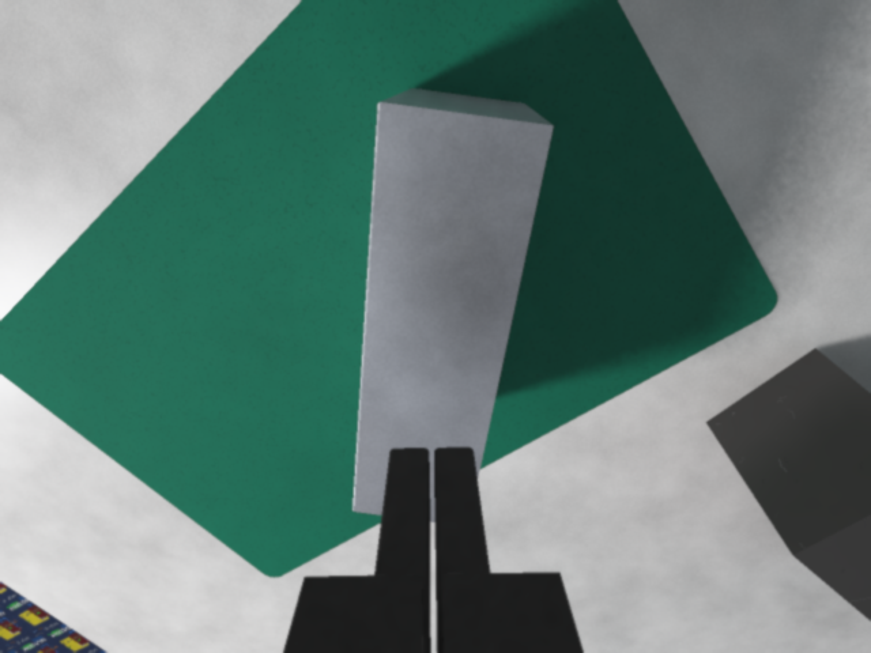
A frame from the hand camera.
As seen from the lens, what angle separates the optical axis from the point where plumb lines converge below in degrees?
approx. 28°
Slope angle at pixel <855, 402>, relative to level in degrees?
approx. 90°
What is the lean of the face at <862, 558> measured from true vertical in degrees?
approx. 90°
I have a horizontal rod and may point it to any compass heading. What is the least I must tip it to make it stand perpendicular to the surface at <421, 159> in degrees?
approx. 90°
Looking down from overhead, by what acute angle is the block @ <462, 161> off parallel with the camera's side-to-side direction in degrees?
approx. 83°
